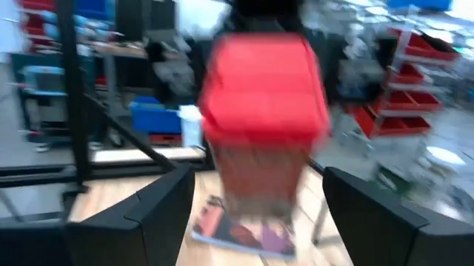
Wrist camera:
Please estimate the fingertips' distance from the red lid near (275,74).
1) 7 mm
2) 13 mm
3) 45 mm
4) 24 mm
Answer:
3
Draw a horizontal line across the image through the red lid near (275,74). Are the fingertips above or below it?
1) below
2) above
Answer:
1
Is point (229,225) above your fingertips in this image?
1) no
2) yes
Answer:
1
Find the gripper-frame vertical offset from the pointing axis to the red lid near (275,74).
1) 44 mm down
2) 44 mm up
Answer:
2
